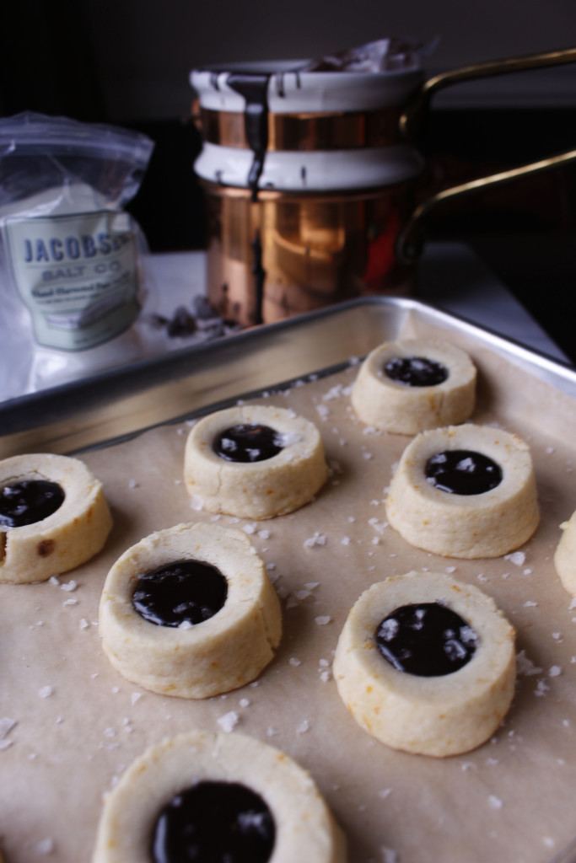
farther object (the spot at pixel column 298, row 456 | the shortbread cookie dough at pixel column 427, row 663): The spot at pixel column 298, row 456
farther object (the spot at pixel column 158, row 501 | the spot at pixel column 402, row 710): The spot at pixel column 158, row 501
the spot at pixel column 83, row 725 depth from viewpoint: 0.33 m
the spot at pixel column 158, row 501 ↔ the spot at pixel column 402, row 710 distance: 0.13 m
